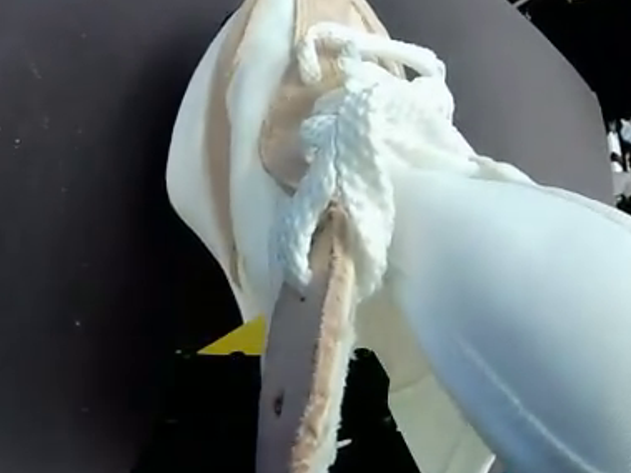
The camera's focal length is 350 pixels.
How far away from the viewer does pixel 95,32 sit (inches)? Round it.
6
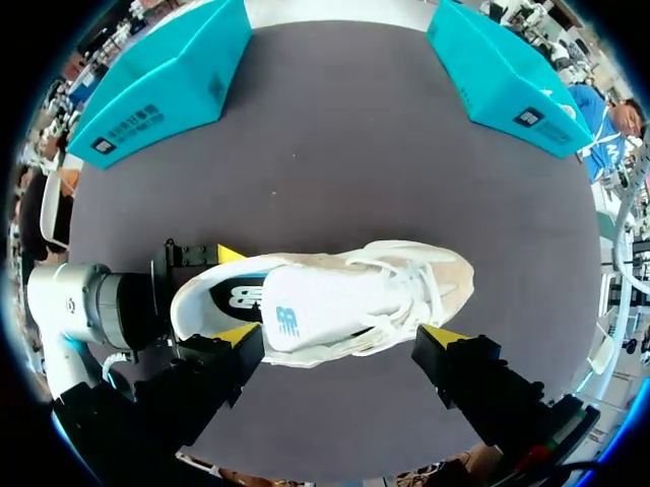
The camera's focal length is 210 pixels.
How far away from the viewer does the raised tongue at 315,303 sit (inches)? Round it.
6
